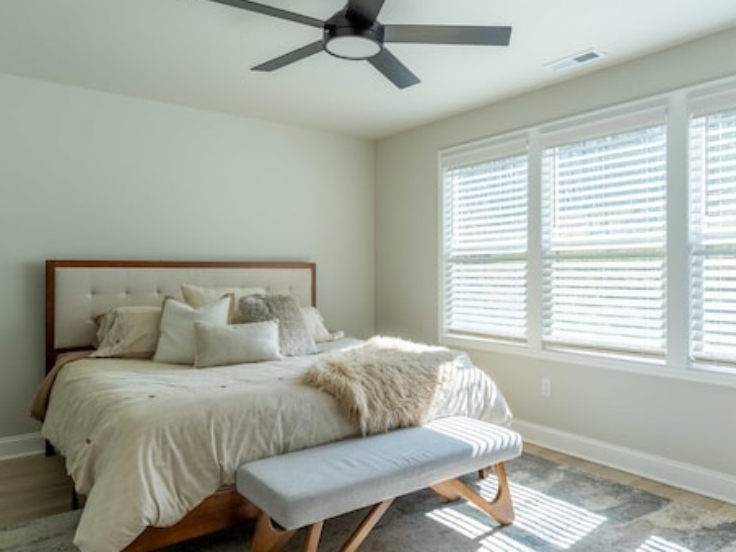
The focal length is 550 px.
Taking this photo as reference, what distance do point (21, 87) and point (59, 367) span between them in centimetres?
187

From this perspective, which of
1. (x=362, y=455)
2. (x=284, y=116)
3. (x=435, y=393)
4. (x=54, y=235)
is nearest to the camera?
(x=362, y=455)

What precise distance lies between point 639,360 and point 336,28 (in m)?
2.51

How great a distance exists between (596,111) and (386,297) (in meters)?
2.57

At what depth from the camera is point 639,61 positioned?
3185 millimetres

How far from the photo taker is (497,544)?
94.9 inches

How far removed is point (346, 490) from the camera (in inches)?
78.1

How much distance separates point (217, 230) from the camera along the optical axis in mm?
4517

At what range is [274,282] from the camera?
4.57 meters

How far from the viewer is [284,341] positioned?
3.55 metres

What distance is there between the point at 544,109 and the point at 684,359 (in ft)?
6.19

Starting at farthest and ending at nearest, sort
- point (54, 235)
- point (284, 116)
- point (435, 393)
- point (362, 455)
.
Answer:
point (284, 116)
point (54, 235)
point (435, 393)
point (362, 455)

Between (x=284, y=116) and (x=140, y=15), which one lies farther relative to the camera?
(x=284, y=116)

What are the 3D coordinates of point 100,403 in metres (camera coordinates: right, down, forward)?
(-1.15, 0.55, 2.47)

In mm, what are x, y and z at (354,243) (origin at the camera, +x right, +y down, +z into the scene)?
(-121, -312, 5261)

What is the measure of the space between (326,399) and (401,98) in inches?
97.7

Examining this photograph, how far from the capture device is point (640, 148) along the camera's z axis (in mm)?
3204

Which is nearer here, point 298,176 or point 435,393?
point 435,393

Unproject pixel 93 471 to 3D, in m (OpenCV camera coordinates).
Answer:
(-1.06, 0.76, 2.22)

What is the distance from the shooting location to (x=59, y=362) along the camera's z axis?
3496mm

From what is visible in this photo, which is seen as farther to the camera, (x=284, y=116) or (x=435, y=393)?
(x=284, y=116)

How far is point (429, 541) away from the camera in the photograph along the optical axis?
8.08 ft

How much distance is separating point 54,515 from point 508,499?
7.40 feet
